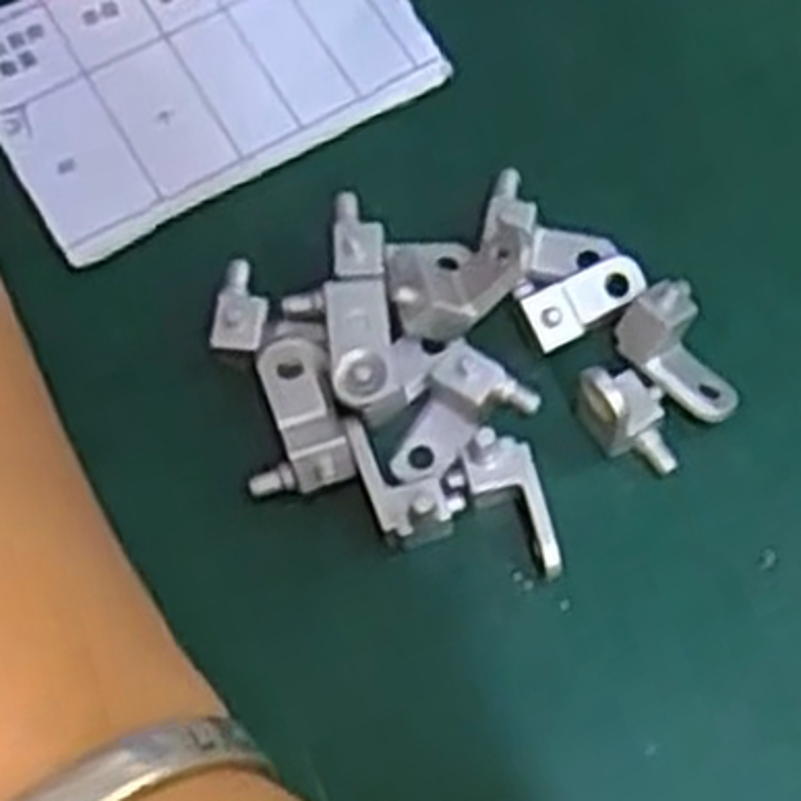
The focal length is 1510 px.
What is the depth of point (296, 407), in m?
0.24
